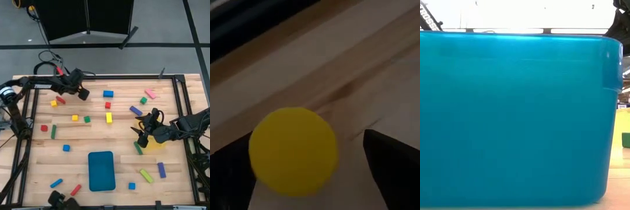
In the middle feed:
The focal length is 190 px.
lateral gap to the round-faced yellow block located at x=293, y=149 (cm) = left by 1.2
